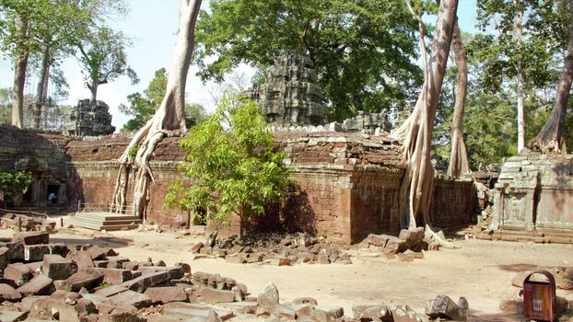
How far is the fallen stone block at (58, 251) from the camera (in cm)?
796.5
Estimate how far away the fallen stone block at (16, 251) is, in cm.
733.6
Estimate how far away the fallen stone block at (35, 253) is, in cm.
747.3
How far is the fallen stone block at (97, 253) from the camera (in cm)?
785.4
